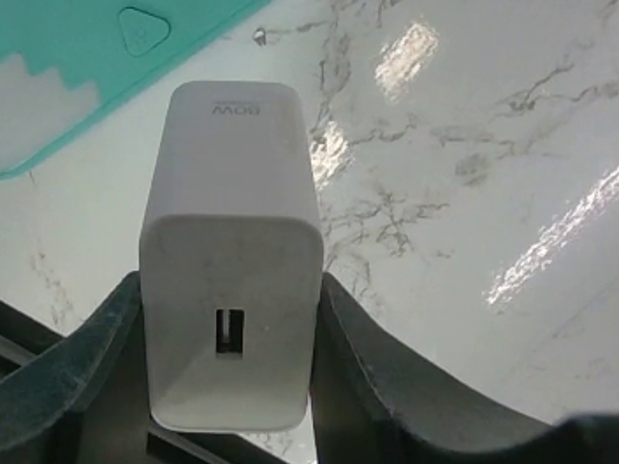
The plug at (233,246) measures 3.2 cm across.
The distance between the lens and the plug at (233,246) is 11.9 cm.
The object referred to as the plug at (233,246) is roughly 7.3 cm long.
